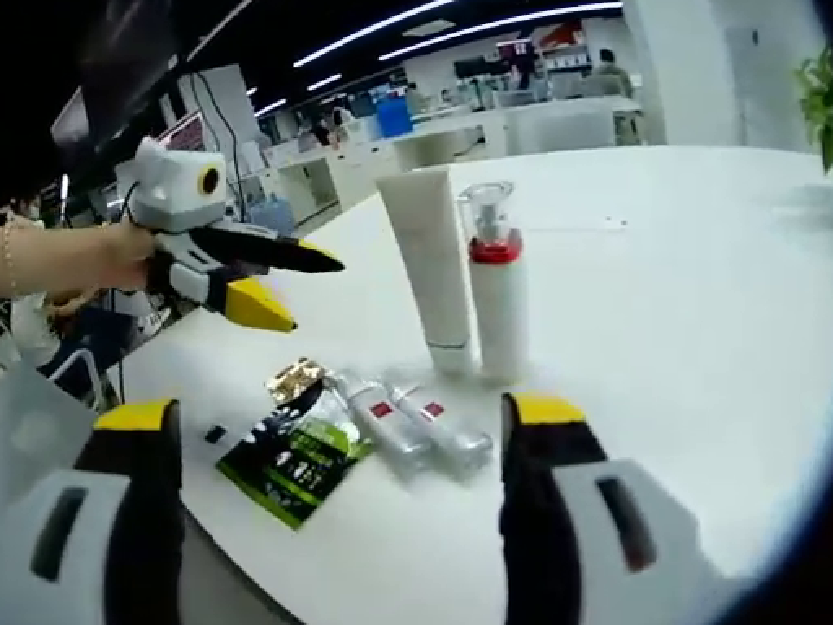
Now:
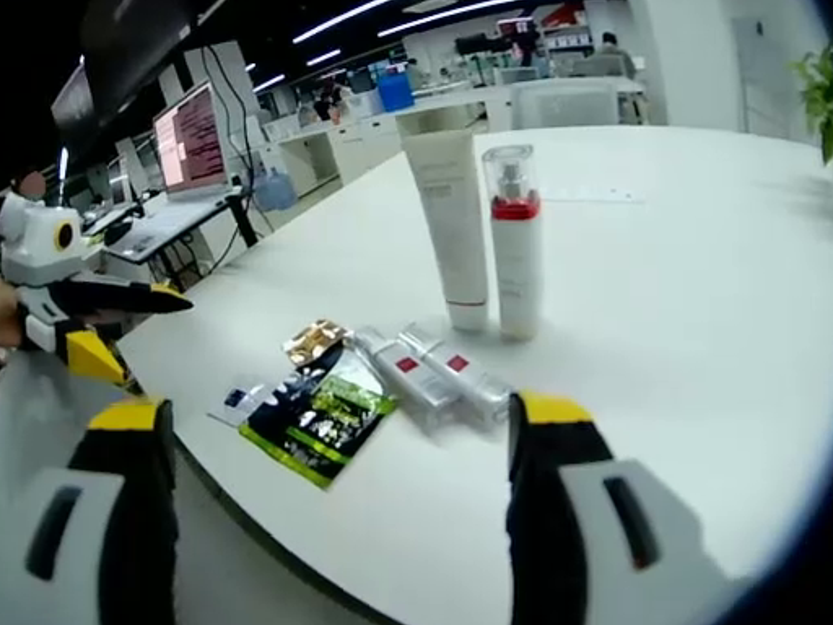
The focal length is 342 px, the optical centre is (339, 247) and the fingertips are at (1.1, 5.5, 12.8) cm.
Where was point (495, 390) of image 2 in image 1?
[470, 437]
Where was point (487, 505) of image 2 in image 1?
[460, 552]
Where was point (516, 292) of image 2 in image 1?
[496, 335]
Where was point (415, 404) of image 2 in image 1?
[389, 450]
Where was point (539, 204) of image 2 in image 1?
[520, 243]
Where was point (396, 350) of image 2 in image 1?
[371, 394]
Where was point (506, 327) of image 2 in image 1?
[487, 370]
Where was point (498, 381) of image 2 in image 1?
[474, 428]
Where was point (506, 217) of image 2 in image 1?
[484, 260]
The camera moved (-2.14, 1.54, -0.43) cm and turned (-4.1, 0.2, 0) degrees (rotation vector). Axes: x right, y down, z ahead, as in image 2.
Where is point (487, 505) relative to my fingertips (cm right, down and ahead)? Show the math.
Match in image 1: (460, 552)
Lens distortion: too large to triangulate
Depth ≈ 15.0 cm
Right of the camera ≈ 9.0 cm
Down from the camera ≈ 15.8 cm
From the fingertips = (right, down, depth) − fingertips = (9.0, 15.8, 15.0) − (1.1, 5.5, 12.8) = (7.9, 10.3, 2.2) cm
Between the fingers? no
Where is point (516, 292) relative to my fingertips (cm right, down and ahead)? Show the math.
Match in image 1: (496, 335)
Lens distortion: too large to triangulate
Depth ≈ 24.9 cm
Right of the camera ≈ 14.3 cm
Down from the camera ≈ 3.6 cm
From the fingertips = (right, down, depth) − fingertips = (14.3, 3.6, 24.9) − (1.1, 5.5, 12.8) = (13.2, -1.9, 12.1) cm
Between the fingers? no
